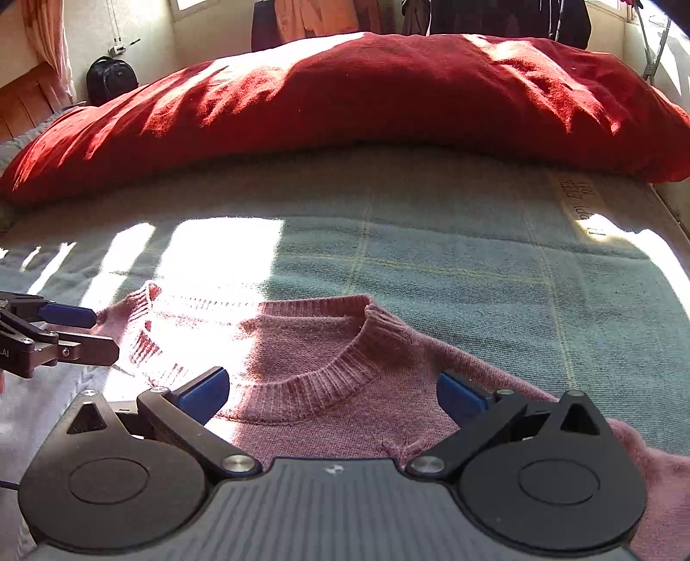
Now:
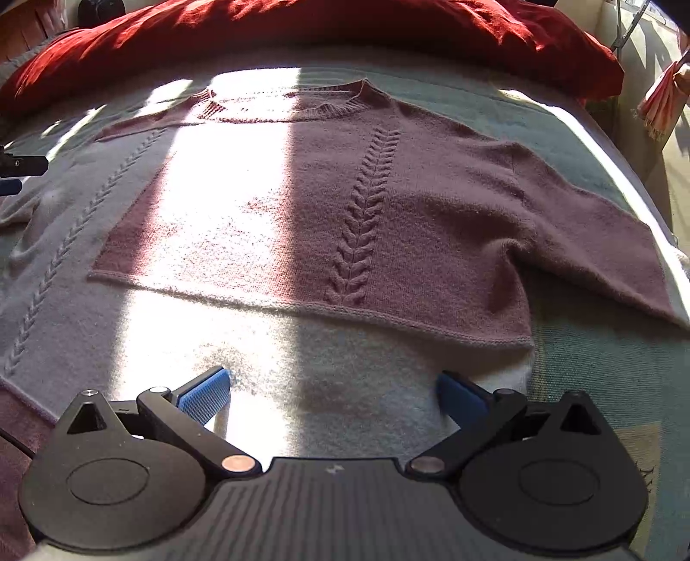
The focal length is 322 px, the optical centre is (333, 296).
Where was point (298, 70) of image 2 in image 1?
[280, 227]
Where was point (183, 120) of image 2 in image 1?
[117, 350]
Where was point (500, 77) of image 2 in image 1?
[569, 186]
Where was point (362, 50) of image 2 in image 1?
[377, 164]
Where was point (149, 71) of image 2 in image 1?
[124, 191]
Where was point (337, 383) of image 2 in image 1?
out of view
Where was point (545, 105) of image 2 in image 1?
[634, 236]
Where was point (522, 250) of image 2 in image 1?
out of view
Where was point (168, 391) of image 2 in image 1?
on the gripper
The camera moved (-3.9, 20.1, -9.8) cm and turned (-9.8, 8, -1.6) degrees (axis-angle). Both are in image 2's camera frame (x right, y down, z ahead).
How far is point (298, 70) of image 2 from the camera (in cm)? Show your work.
In image 1: (280, 227)
Lens distortion: too large to triangulate
Depth by eye ≈ 36.7 cm
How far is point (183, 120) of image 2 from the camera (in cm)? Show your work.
In image 1: (117, 350)
Lens distortion: too large to triangulate
Depth by eye ≈ 29.1 cm
